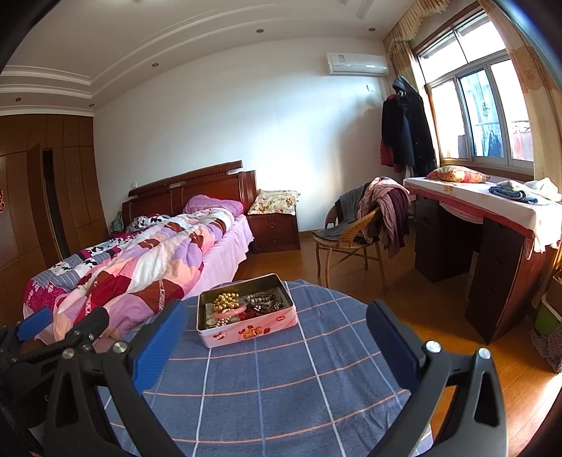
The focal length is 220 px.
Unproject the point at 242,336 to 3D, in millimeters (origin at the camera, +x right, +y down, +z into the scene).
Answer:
(-61, 188, 385)

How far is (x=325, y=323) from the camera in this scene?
39.4 cm

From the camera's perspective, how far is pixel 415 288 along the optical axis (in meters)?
1.311

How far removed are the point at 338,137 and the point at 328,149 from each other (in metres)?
0.206

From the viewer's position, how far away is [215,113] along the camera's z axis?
2320 millimetres

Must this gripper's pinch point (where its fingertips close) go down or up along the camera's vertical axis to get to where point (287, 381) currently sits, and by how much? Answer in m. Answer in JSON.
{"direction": "down", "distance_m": 0.184}

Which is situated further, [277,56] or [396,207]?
[277,56]

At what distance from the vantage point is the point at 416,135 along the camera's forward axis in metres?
1.599

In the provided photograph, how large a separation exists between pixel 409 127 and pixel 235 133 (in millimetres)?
1995

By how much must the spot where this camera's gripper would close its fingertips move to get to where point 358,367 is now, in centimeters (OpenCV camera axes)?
(12.9, 16.2, 14.4)

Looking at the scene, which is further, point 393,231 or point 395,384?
point 393,231

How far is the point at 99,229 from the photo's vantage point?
2740 millimetres

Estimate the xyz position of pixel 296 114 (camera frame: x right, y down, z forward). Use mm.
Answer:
(265, -1511, 2278)

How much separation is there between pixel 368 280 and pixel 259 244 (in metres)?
1.277

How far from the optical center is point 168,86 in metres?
2.199

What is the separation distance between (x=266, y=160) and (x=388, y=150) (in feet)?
4.696

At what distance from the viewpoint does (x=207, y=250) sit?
1381 millimetres

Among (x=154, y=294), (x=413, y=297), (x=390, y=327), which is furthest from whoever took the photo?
(x=413, y=297)

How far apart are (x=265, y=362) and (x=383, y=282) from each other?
129.5cm

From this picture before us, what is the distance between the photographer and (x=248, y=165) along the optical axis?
2.505 meters

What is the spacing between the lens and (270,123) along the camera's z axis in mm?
2332

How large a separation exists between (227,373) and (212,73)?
3.130 meters

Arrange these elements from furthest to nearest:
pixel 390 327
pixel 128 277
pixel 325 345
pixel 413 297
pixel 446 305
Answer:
pixel 413 297 → pixel 446 305 → pixel 128 277 → pixel 325 345 → pixel 390 327

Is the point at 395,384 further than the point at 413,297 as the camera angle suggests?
No

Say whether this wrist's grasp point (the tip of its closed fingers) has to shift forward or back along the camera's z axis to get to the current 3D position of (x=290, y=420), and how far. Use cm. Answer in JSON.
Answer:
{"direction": "forward", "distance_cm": 8.2}

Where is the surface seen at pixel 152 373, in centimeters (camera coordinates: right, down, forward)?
(-5.1, 5.6, 6.7)

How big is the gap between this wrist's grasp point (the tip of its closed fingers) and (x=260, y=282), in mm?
408
